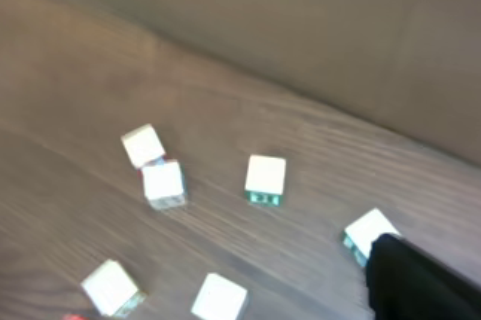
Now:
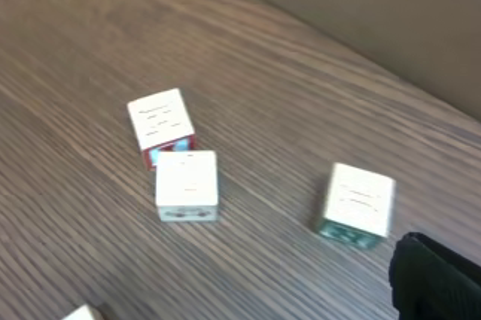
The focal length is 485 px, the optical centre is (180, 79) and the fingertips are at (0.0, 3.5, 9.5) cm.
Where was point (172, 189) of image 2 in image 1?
[155, 187]
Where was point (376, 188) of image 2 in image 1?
[276, 166]
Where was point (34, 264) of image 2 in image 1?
[82, 248]
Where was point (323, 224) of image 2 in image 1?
[248, 193]
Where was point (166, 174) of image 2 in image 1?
[149, 179]
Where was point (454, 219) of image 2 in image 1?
[334, 179]
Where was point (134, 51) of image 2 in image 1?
[124, 105]
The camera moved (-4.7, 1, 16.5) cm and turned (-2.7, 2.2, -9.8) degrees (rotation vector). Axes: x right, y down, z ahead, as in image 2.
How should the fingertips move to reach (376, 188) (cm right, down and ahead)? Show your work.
Match in image 1: (276, 166)
Lens distortion: small
Corrected for the turn = (276, 166) rotated by (2.7, -2.2, 9.8) degrees = (242, 155)
Shift in x = 242 − 376 = -134 px
Pixels from centre = 242 − 180 = 62 px
Depth = (focal length × move right − pixels from centre × move ahead) ÷ shift = (485 × (-4.7) − 62 × 16.5) ÷ (-134) = (-2279.5 − 1023) ÷ (-134) = -3302.5 ÷ (-134) = 24.6 cm
Right of the camera = (x − centre x) × depth ÷ focal length = (376 − 180) × 24.6 ÷ 485 = 9.9 cm
Down from the camera = (y − centre y) × depth ÷ focal length = (188 − 79) × 24.6 ÷ 485 = 5.5 cm
Offset = (right, down, depth) − fingertips = (9.9, 5.5, 24.6) − (0.0, 3.5, 9.5) = (9.9, 2.0, 15.1) cm
Between the fingers? no
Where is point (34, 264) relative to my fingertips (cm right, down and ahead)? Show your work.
Match in image 1: (82, 248)
Lens distortion: small
Corrected for the turn = (82, 248) rotated by (2.7, -2.2, 9.8) degrees = (39, 204)
Shift in y = 204 − 264 = -60 px
Pixels from centre = 204 − 79 = 125 px
Depth = (focal length × move down − pixels from centre × move ahead) ÷ shift = (485 × 1 − 125 × 16.5) ÷ (-60) = (485 − 2062.5) ÷ (-60) = -1577.5 ÷ (-60) = 26.3 cm
Right of the camera = (x − centre x) × depth ÷ focal length = (34 − 180) × 26.3 ÷ 485 = -7.9 cm
Down from the camera = (y − centre y) × depth ÷ focal length = (264 − 79) × 26.3 ÷ 485 = 10.0 cm
Offset = (right, down, depth) − fingertips = (-7.9, 10.0, 26.3) − (0.0, 3.5, 9.5) = (-7.9, 6.5, 16.8) cm
Between the fingers? no
